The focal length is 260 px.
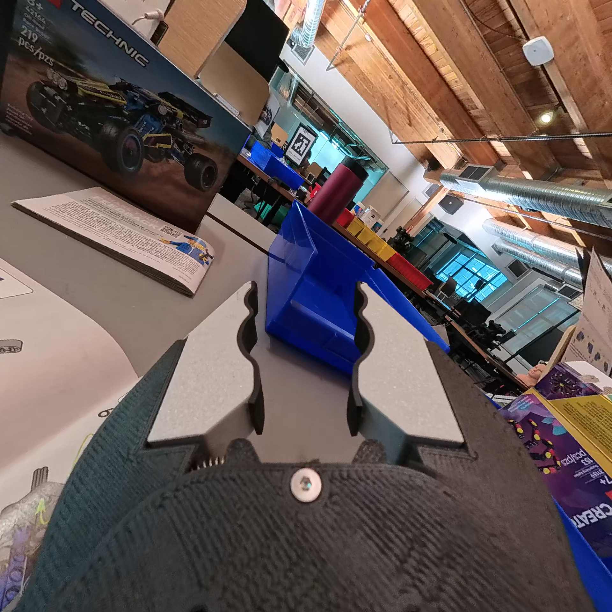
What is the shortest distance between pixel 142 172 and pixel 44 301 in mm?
204

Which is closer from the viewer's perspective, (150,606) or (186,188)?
(150,606)

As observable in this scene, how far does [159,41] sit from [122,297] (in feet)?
1.119

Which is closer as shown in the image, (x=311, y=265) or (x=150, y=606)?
(x=150, y=606)

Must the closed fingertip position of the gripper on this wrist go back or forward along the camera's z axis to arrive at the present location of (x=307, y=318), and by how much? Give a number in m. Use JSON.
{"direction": "forward", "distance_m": 0.096}

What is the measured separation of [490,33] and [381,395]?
503.2cm

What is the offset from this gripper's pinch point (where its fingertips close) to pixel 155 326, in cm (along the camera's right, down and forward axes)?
(-11.0, 2.9, 3.4)

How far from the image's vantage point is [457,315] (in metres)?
3.794

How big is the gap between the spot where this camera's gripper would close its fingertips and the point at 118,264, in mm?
165

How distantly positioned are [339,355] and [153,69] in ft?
1.083

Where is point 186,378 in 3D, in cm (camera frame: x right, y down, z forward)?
(-3.5, 2.1, 7.6)

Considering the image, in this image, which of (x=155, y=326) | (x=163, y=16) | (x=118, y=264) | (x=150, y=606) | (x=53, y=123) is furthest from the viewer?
(x=163, y=16)

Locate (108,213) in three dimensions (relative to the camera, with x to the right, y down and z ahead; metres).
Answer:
(-0.189, -0.088, 0.246)

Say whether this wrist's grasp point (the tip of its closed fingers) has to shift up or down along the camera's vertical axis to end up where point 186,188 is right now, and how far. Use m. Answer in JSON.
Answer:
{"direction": "up", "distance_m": 0.121}

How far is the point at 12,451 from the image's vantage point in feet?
0.312

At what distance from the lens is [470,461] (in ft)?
0.187

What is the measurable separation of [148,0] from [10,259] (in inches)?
14.24

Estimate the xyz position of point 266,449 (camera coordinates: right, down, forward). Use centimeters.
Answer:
(-2.6, 9.5, 17.0)

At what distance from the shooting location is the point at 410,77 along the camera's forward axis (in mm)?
4259

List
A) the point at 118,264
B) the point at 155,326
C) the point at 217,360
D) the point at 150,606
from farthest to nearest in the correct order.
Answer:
1. the point at 118,264
2. the point at 155,326
3. the point at 217,360
4. the point at 150,606

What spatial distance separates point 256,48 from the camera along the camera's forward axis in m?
1.201

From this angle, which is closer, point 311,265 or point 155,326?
point 155,326

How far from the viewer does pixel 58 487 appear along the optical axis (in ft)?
0.295

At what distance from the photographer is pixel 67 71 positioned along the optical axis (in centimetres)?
23.0

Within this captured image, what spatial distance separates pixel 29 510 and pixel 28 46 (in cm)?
35.1

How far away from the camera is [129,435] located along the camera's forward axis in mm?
62

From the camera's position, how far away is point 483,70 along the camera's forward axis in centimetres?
337.3
